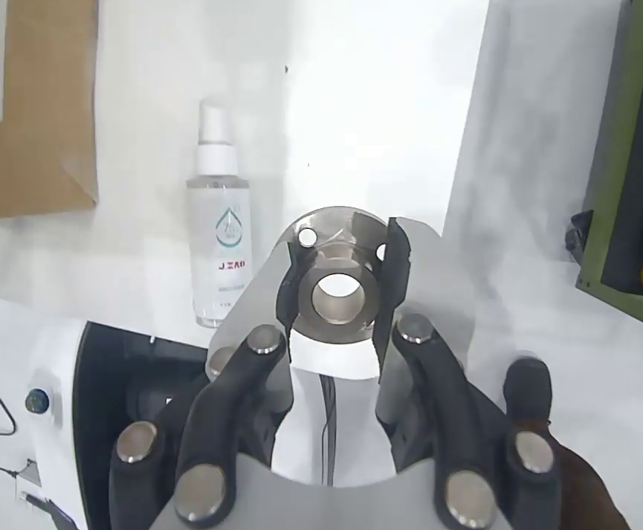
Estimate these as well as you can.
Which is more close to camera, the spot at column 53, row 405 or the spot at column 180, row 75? The spot at column 180, row 75 sits closer.
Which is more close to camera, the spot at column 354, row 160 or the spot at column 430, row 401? The spot at column 430, row 401 sits closer.
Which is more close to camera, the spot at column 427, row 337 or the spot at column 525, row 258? The spot at column 427, row 337 sits closer.
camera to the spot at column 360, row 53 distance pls It's roughly 22cm from the lens.
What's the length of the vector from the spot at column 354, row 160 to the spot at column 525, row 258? 76cm
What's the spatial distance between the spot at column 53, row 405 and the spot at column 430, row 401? Straight line: 82cm.
